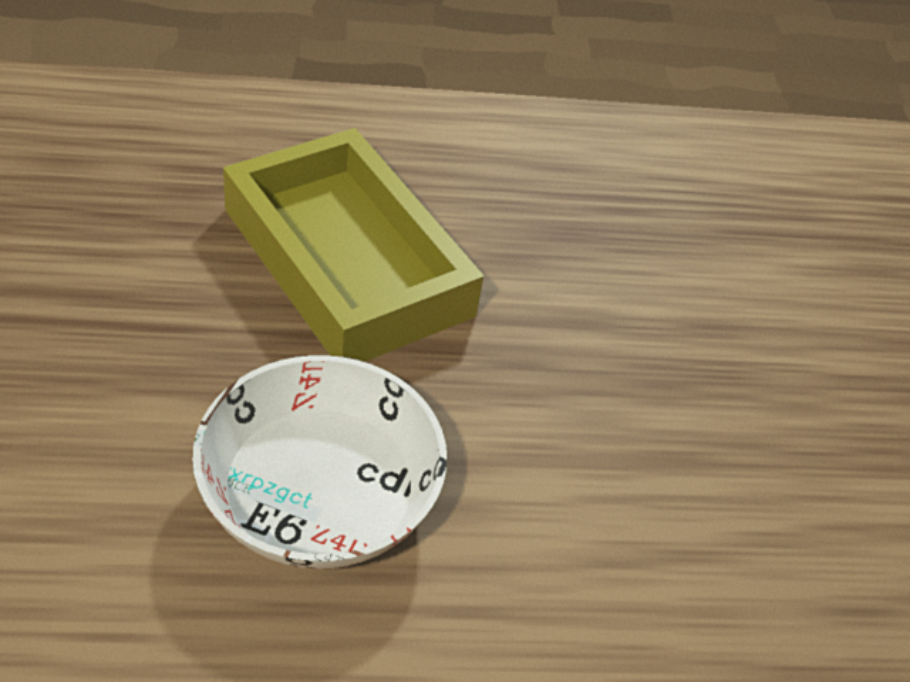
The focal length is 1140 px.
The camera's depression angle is 48 deg.
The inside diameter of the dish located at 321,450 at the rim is 7.3 centimetres.
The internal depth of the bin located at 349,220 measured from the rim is 1.5 centimetres.
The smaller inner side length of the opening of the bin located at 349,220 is 4.3 centimetres.
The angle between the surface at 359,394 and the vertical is 27 deg.
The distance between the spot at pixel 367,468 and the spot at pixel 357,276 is 8.5 centimetres.
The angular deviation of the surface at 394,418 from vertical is 28 deg.
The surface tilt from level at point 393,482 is 0 deg.
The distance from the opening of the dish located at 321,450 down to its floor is 1.7 centimetres.
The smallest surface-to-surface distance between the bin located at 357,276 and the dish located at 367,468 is 1.3 centimetres.
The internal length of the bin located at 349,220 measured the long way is 7.9 centimetres.
